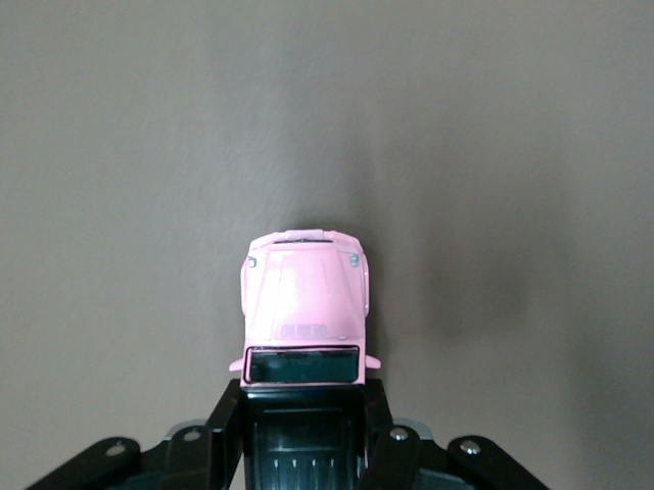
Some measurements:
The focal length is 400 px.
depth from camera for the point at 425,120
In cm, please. Approx. 18.4 cm
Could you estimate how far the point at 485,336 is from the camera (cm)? Approx. 19.0 cm
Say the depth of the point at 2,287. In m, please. Approx. 0.196 m
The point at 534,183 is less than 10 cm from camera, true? No
